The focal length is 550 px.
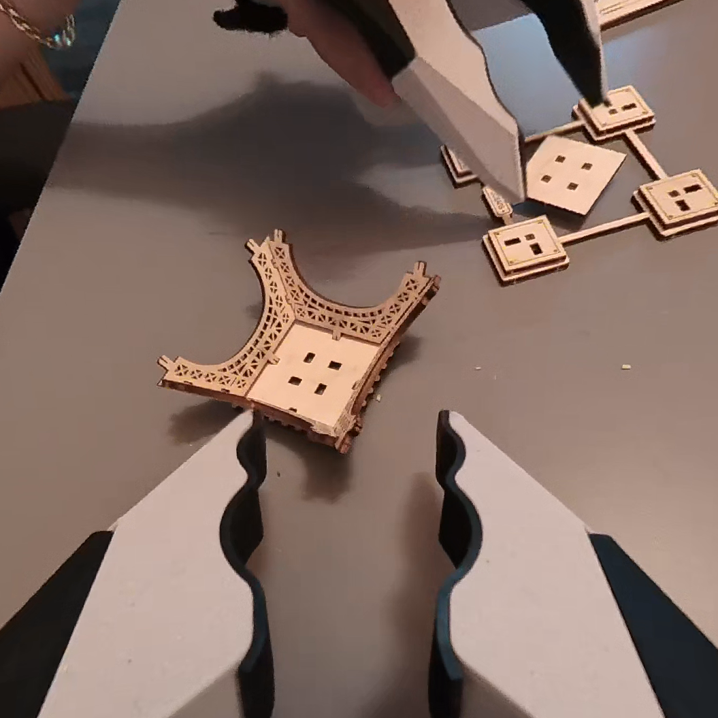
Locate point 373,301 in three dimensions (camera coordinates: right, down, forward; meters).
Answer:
(0.006, -0.020, 0.219)

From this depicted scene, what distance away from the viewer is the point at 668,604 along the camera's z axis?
0.07 metres

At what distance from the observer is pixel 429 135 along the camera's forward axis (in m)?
0.27

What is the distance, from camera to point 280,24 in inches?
10.41

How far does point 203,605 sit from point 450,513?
50mm

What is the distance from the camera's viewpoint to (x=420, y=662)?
0.14 m

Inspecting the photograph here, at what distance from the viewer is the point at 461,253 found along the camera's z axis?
0.23 metres

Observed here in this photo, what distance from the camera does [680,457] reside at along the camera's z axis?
0.531 feet

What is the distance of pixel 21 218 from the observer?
47.3cm

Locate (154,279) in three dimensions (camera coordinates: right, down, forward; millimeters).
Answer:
(-89, -32, 249)

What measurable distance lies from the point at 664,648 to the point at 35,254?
0.30 m

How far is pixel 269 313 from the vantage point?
0.20m

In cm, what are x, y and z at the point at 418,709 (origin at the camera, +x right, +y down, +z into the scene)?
(1.6, 9.3, 13.0)

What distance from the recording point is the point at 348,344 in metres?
0.19
